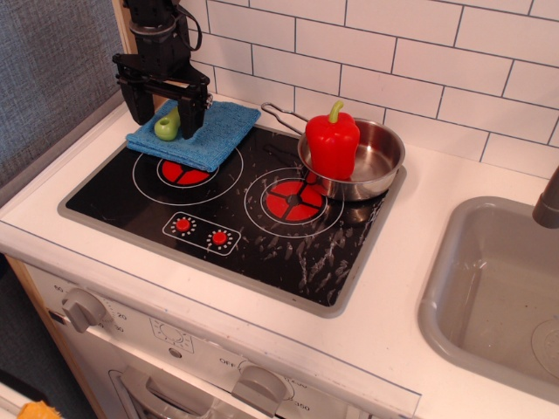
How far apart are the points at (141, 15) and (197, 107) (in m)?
0.098
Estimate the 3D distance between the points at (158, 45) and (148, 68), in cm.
3.0
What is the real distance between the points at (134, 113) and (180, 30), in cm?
9.8
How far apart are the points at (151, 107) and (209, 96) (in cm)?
8.6
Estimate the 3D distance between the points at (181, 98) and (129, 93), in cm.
5.8
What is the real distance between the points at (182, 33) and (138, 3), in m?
0.056
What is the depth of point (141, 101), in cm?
53.2
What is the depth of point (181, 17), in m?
0.481
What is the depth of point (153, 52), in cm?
47.3
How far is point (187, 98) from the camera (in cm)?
49.2
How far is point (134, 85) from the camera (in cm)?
51.3
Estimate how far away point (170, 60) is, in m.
0.486
